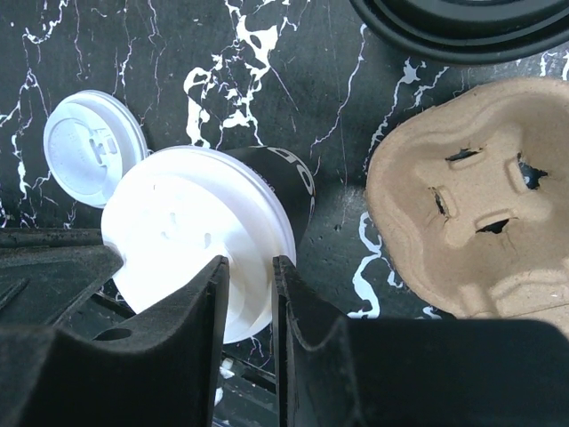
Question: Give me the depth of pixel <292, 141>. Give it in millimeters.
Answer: 250 mm

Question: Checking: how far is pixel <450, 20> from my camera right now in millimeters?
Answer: 102 mm

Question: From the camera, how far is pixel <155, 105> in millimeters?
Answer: 271 mm

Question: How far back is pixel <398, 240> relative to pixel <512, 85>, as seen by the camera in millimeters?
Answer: 33 mm

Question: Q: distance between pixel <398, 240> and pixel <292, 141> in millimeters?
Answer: 95 mm

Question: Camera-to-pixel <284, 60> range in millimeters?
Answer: 236 mm

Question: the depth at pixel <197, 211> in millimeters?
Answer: 155 mm

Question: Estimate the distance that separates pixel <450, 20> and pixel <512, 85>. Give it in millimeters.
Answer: 84 mm

